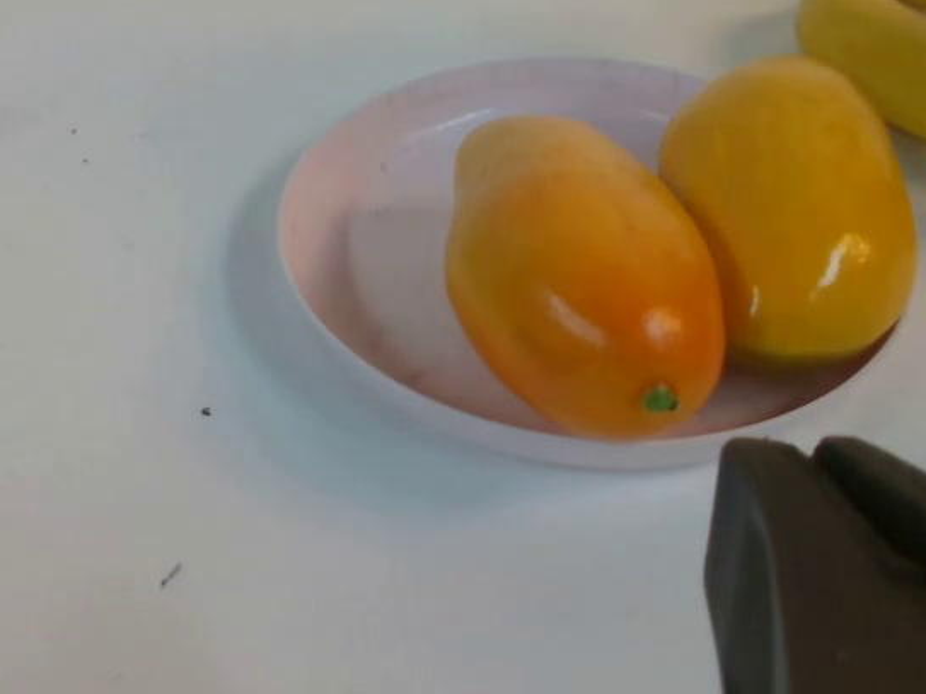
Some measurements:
* **width across the fruit near (x=584, y=283):** 64mm
* **closer one (the banana near (x=891, y=46), the fruit near (x=584, y=283)):** the fruit
* **the fruit near (x=584, y=283) ↔ the banana near (x=891, y=46) distance:** 207mm
